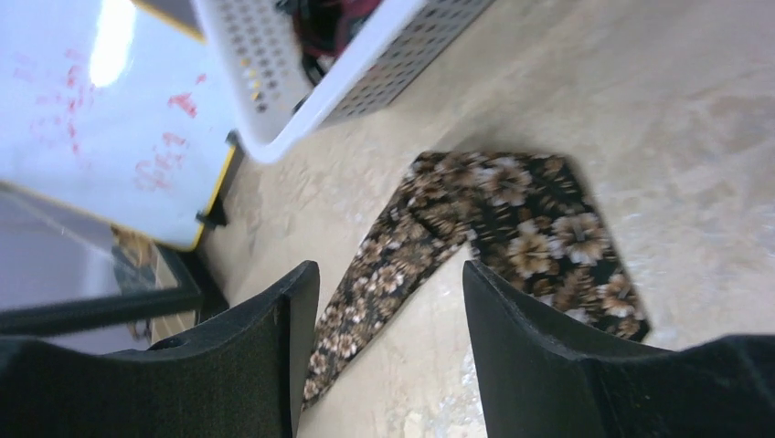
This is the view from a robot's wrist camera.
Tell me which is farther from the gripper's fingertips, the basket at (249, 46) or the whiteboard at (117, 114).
whiteboard

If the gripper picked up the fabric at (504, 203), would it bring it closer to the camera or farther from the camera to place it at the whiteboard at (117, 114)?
farther

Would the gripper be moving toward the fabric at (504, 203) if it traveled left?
no

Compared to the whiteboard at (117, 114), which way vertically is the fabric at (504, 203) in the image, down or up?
down

